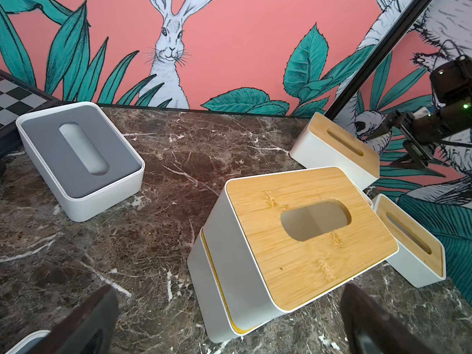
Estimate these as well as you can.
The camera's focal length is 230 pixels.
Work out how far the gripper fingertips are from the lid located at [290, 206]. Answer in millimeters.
Distance is 179 mm.
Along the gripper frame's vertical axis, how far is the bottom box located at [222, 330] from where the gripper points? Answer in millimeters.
You'd move 198 mm down.
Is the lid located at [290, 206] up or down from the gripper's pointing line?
You'd move down.
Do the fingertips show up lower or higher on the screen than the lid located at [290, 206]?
In the photo, the fingertips appear lower than the lid located at [290, 206].
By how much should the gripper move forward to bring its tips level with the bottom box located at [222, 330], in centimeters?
About 9.8 cm.
